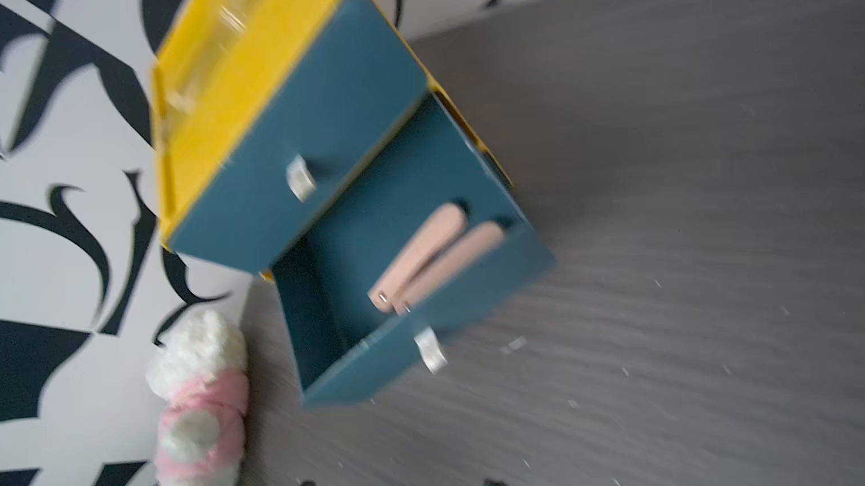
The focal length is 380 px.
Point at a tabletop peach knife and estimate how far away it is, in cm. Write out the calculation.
Location: (445, 222)
Endpoints: (374, 305), (460, 207)
Apparent span = sqrt((460 - 374)^2 + (305 - 207)^2) = 130 px
Physical span: about 9.7 cm
Depth = focal length * physical span / apparent span = 380 * 9.7 / 130 = 28.4 cm
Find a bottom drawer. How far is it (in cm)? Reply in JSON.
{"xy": [381, 213], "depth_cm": 33.3}
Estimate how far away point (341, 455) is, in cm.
41.4
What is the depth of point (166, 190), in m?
0.252
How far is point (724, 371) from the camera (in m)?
0.242
